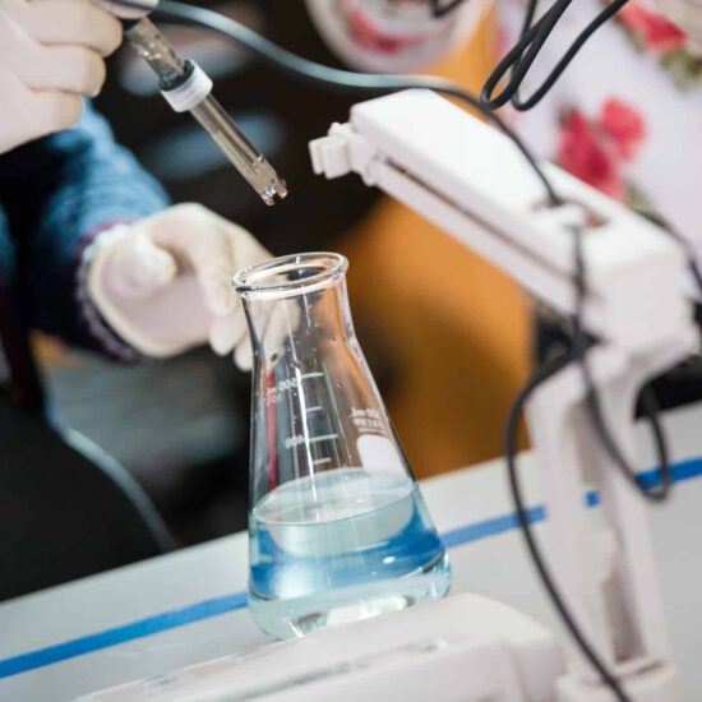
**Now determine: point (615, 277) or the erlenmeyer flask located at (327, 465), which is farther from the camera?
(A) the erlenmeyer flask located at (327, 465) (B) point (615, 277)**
A

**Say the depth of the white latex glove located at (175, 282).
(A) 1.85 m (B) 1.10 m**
B

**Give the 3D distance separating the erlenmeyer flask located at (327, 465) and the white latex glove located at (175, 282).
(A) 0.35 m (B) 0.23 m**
A

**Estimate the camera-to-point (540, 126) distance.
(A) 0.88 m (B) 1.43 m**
B

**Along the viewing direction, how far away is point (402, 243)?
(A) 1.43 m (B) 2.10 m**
A

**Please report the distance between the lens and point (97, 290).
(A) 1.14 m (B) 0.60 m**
A

